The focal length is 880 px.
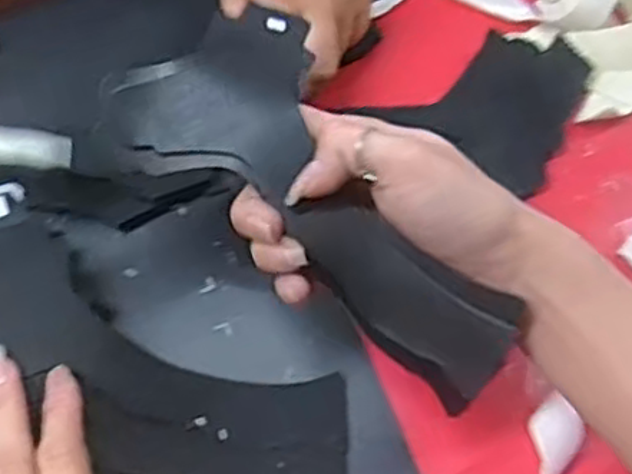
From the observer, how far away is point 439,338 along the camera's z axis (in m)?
0.363

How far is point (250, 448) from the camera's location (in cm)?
40.2

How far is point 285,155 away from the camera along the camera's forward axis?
0.359 meters

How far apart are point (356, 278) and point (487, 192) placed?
6.6 cm

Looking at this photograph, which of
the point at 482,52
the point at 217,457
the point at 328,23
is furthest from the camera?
the point at 482,52

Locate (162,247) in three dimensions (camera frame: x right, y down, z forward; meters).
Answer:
(-0.078, 0.005, 0.452)

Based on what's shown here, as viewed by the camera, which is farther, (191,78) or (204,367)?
(204,367)

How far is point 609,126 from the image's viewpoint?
48.0 cm

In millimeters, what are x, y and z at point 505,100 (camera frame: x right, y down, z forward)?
(103, -74, 481)

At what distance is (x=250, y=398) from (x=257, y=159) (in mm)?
118

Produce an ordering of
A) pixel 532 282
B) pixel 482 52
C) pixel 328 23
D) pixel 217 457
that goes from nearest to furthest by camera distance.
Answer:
pixel 532 282
pixel 217 457
pixel 328 23
pixel 482 52

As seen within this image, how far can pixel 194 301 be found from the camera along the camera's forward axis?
43.8cm

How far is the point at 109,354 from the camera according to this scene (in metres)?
0.394

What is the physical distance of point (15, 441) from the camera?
1.147ft

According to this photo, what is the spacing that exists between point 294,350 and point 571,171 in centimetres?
18.0

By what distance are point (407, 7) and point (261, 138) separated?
19.3cm

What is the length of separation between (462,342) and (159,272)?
164 millimetres

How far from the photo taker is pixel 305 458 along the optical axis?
0.405 metres

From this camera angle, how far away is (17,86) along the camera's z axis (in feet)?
1.634

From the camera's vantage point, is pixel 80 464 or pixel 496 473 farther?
pixel 496 473

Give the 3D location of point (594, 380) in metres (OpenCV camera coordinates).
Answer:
(0.110, 0.057, 0.348)

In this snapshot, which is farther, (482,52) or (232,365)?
(482,52)
